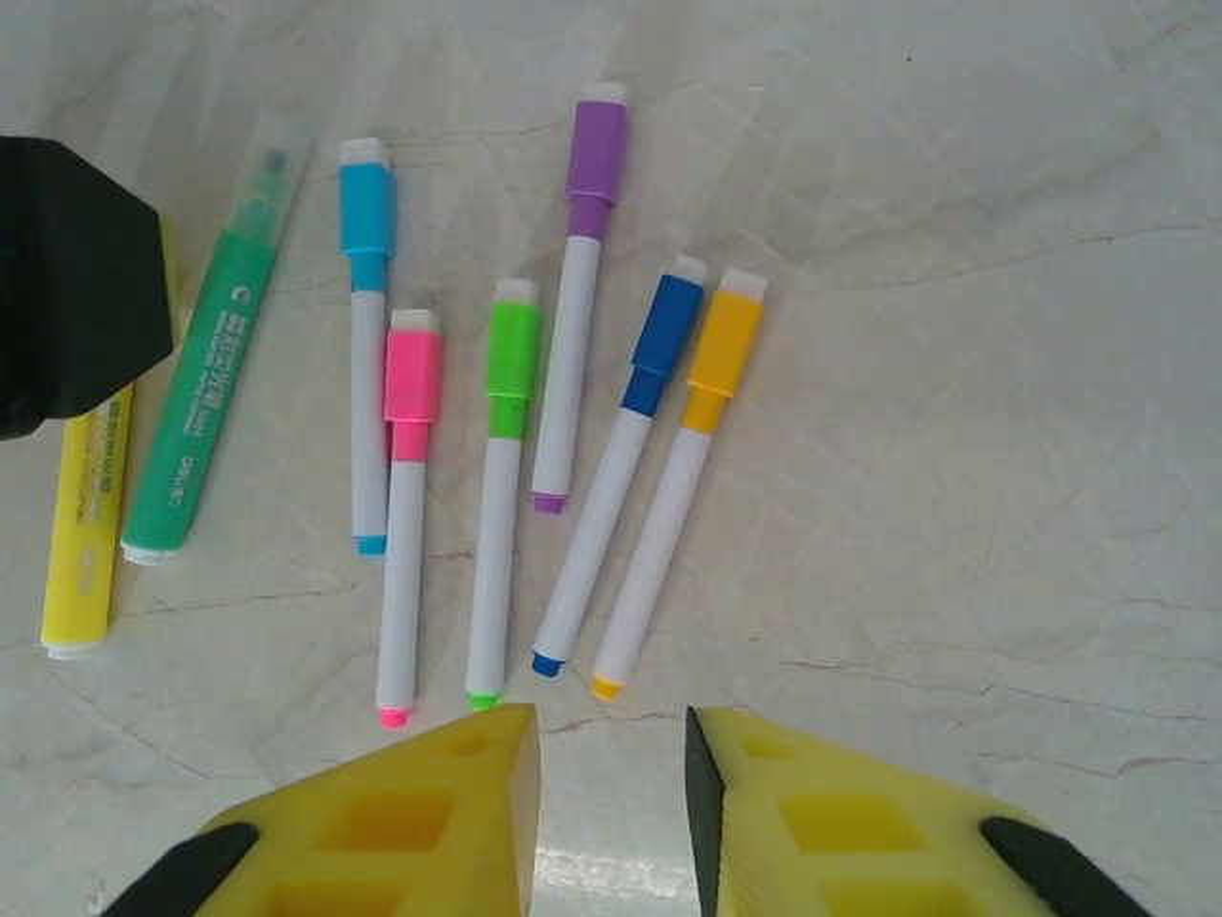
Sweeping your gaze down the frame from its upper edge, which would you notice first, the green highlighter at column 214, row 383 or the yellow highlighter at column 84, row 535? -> the green highlighter
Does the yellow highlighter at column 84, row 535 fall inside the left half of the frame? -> yes
